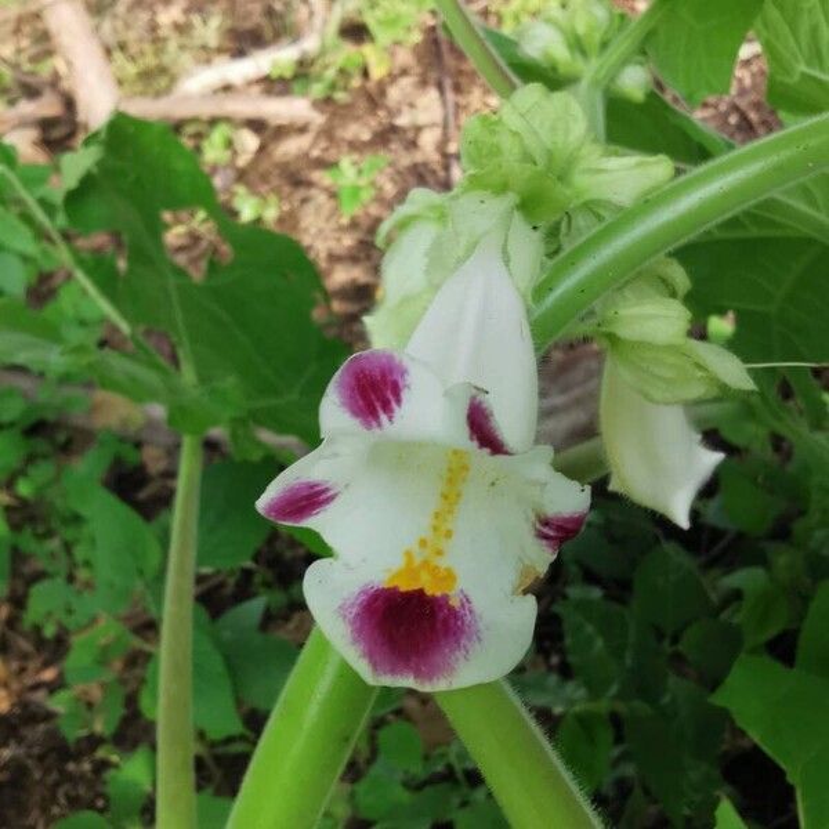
Work out which of the leaf at <216, 308> and the thick green stem at <516, 759> is closer to the camera.
The thick green stem

I'd like the distance from the camera to the point at <815, 196>.
11.9 in

Note to self: check how much farther the point at <683, 127> is from the camera than the flower tube at <435, 493>.
4.3 in

Give me the range from the camera to the point at <662, 493>.
9.8 in

Quick one: depth of the point at <553, 51>?
11.2 in

